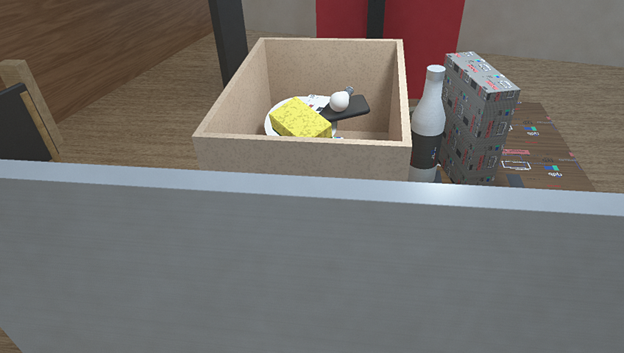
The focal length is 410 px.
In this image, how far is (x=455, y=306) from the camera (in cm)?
29.3

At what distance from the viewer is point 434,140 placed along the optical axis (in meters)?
0.754

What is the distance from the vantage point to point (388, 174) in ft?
1.858

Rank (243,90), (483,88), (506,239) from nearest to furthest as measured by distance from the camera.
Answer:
(506,239)
(483,88)
(243,90)

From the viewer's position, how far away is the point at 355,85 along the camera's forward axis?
0.911 metres

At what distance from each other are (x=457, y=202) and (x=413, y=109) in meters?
0.808

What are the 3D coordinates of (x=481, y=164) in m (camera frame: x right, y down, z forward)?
(0.304, -0.022, 0.739)

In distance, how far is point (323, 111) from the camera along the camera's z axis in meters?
0.814

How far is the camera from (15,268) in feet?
1.115

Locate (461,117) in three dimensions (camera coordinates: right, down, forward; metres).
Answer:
(0.271, -0.107, 0.747)

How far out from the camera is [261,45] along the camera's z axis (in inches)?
33.78

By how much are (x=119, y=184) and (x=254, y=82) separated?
0.588 metres

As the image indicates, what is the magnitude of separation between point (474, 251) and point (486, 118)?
0.482 m

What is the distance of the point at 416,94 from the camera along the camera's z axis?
2700mm

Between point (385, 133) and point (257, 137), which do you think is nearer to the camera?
point (257, 137)

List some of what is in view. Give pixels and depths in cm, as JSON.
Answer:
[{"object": "bottle", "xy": [427, 128], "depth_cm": 73.7}, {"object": "box", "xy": [474, 118], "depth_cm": 70.0}, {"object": "sponge", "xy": [299, 120], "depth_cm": 64.4}, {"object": "bulb", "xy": [341, 99], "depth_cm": 77.4}]

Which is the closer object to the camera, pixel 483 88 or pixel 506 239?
pixel 506 239

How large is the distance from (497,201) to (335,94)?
570 millimetres
